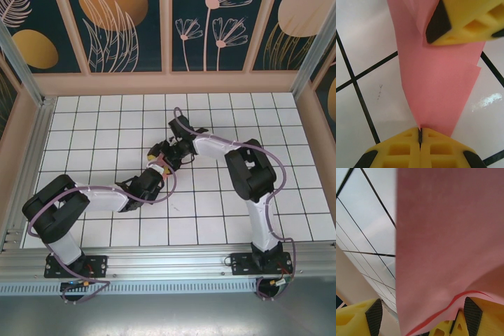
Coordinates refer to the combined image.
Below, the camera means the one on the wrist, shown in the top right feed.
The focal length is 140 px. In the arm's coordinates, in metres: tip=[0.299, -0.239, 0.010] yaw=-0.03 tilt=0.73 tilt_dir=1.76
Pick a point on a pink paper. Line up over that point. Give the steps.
Pink paper: at (436, 91)
Spot straight below the gripper: (421, 134)
Error right in the image: about 0.012 m
Error up in the image: about 0.029 m
Image right, in the arm's axes = (cos(yaw), sin(yaw)) = (cos(-0.03), sin(-0.03)) = (1.000, -0.030)
Image up, in the arm's axes = (-sin(yaw), cos(yaw)) = (0.030, 1.000)
Move = error right * image right + error up * image up = 0.012 * (1.000, -0.030) + 0.029 * (0.030, 1.000) = (0.013, 0.029) m
Target = tip + move = (0.299, -0.239) + (0.013, 0.029) = (0.312, -0.210) m
Distance to move = sqrt(0.013^2 + 0.029^2) = 0.032 m
Already lined up (within 0.02 m)? 0.032 >= 0.02, so no
